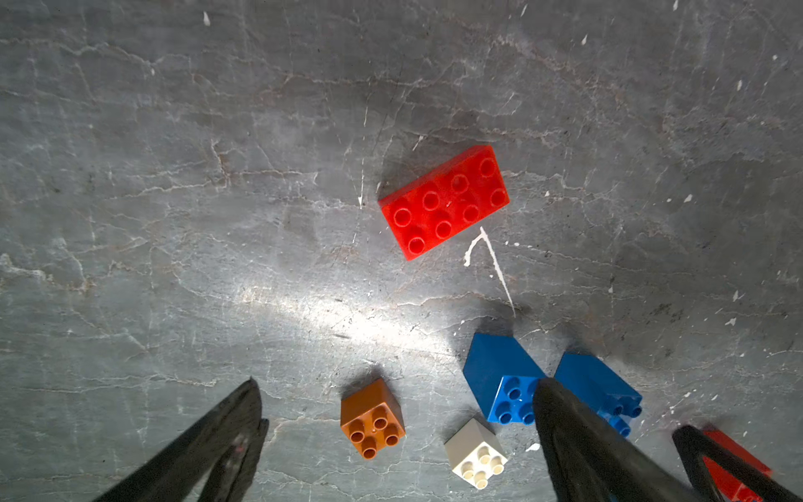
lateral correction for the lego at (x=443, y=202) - right
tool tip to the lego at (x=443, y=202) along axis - 3.0 inches
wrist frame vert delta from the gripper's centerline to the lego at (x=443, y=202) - 1.5 inches up
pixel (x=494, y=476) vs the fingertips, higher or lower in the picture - lower
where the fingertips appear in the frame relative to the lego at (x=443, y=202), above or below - below
